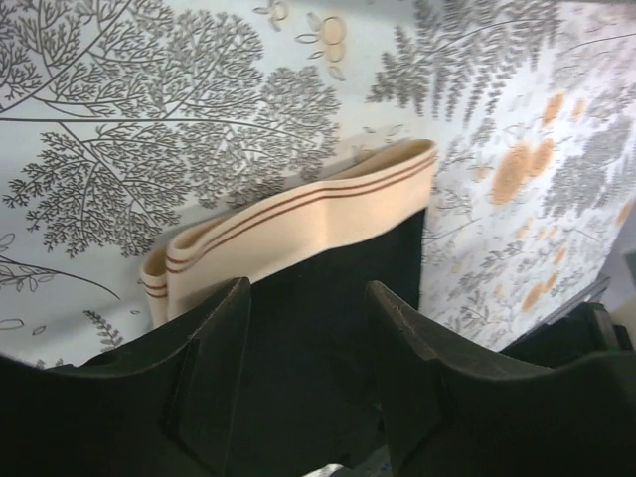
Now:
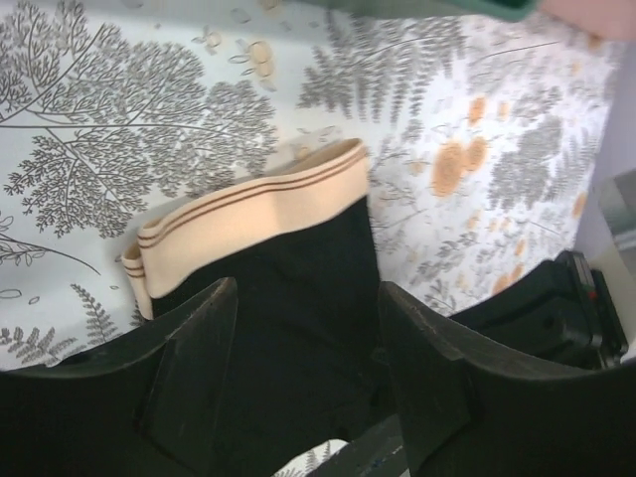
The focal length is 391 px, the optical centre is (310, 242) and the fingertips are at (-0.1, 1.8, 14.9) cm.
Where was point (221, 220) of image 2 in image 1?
[266, 234]
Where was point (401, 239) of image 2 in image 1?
[450, 251]
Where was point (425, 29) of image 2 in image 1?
[522, 9]
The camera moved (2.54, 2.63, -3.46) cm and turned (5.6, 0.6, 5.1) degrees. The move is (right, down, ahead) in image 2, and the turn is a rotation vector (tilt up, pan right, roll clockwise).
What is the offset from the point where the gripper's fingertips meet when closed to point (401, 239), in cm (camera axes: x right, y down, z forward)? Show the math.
Same point in image 1: (450, 251)
Lens distortion: small
With the camera's turn undone = (450, 251) rotated by (-5.6, -0.6, -5.1) degrees = (448, 277)
Parallax in x = 448 - 401 = 47 px
Pixels from centre = 448 - 310 = 138 px
Depth = (focal length * move right - pixels from centre * move ahead) / parallax = (391 * 2.54 - 138 * (-3.46)) / 47 = (993.14 - (-477.48)) / 47 = 1470.62 / 47 = 31.3 cm
Right of the camera = (x - centre x) * depth / focal length = (401 - 310) * 31.3 / 391 = 7.3 cm
Down from the camera = (y - centre y) * depth / focal length = (239 - 242) * 31.3 / 391 = -0.2 cm
Offset = (right, down, depth) - fingertips = (7.3, -0.2, 31.3) - (-0.1, 1.8, 14.9) = (7.4, -2.0, 16.4) cm
Is that point where the fingertips would close? no
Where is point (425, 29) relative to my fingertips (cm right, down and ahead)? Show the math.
Same point in image 1: (522, 9)
Lens distortion: small
With the camera's turn undone = (522, 9) rotated by (-5.6, -0.6, -5.1) degrees = (487, 43)
Parallax in x = 487 - 425 = 62 px
Pixels from centre = 487 - 310 = 177 px
Depth = (focal length * move right - pixels from centre * move ahead) / parallax = (391 * 2.54 - 177 * (-3.46)) / 62 = (993.14 - (-612.42)) / 62 = 1605.56 / 62 = 25.9 cm
Right of the camera: about 7.7 cm
Down from the camera: about -14.3 cm
Offset = (right, down, depth) - fingertips = (7.7, -14.3, 25.9) - (-0.1, 1.8, 14.9) = (7.8, -16.1, 11.0) cm
Is that point where the fingertips would close? no
